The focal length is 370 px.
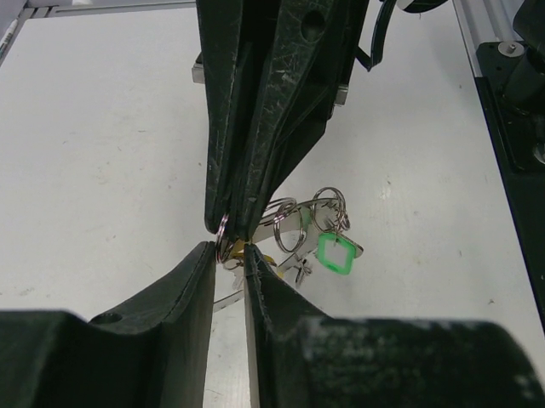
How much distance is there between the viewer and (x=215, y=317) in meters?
0.359

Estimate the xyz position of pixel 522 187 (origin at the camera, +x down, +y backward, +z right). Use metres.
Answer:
(-0.017, -0.408, 0.262)

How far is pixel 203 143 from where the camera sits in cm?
46.1

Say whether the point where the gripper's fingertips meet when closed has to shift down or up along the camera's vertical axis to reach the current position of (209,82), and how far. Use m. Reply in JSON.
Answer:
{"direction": "up", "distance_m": 0.063}

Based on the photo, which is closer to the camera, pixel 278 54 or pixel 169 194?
pixel 278 54

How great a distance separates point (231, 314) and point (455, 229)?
0.243m

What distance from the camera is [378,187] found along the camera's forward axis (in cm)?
41.9

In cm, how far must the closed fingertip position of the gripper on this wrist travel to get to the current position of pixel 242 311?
23.0

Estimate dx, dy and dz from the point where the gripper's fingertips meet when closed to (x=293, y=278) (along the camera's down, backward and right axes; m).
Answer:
(0.056, -0.224, 0.038)

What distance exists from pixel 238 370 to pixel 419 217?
240 mm

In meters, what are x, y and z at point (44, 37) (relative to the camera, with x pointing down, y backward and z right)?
(-0.281, -0.588, -0.383)

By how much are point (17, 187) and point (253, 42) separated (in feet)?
1.464

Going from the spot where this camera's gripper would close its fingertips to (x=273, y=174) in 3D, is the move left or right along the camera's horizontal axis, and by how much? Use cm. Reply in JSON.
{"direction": "right", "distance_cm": 1.8}

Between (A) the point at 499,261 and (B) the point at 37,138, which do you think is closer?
(A) the point at 499,261

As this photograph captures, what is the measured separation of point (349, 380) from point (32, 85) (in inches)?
25.89

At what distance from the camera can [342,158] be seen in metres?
0.440

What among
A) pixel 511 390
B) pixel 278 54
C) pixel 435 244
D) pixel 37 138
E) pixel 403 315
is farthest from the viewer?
pixel 37 138

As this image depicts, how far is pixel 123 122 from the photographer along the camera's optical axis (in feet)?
1.595

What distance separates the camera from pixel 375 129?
1.499 feet

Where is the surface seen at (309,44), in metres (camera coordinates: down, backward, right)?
(-0.054, -0.127, 0.012)

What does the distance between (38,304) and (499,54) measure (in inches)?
24.71

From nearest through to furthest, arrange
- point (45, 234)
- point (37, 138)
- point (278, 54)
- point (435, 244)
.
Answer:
point (278, 54)
point (435, 244)
point (45, 234)
point (37, 138)

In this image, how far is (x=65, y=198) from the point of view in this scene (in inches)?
17.08

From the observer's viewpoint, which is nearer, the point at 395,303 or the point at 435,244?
the point at 395,303

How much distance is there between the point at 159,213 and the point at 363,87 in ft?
0.999

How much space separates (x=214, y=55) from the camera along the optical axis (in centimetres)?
13.1

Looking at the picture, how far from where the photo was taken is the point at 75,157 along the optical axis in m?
0.464
